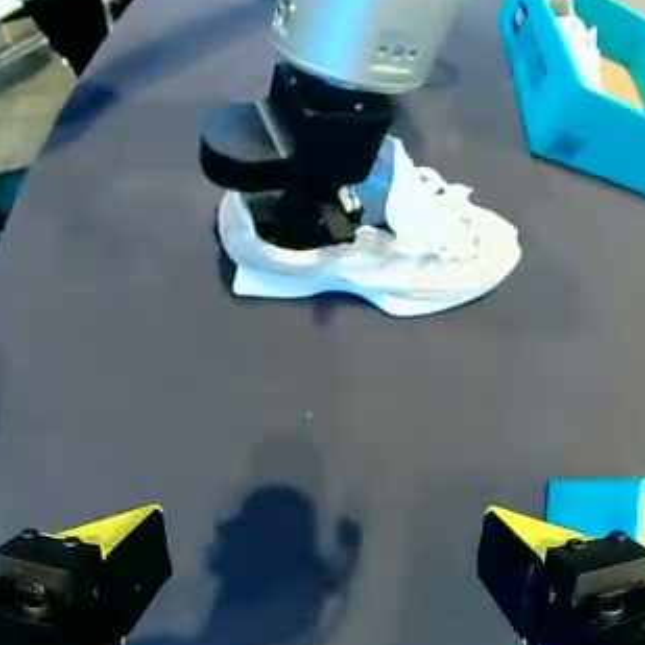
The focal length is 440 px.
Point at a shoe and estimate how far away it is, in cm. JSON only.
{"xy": [443, 253], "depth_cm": 35.7}
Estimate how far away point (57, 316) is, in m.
0.398
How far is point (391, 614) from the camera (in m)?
0.357
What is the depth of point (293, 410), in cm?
39.6
